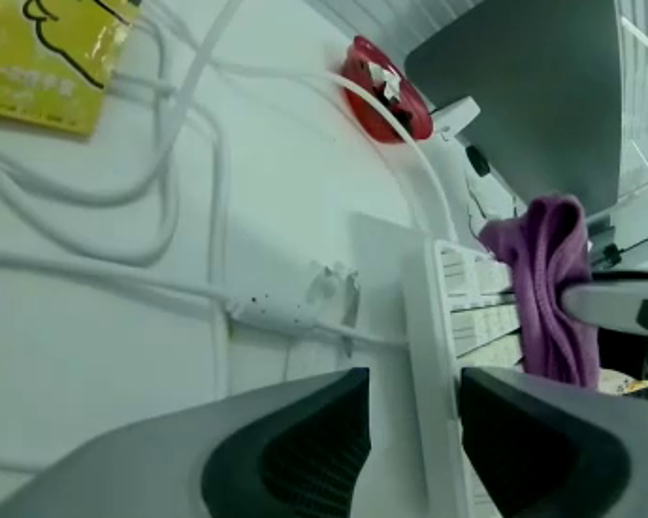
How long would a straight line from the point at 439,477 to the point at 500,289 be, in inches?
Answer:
About 4.0 in.
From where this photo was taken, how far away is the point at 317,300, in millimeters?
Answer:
About 122 mm from the camera.
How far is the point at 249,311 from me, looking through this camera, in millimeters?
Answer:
Roughly 90 mm.
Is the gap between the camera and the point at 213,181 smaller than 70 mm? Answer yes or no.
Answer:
no
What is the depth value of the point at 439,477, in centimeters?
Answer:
That's 9.8 cm.
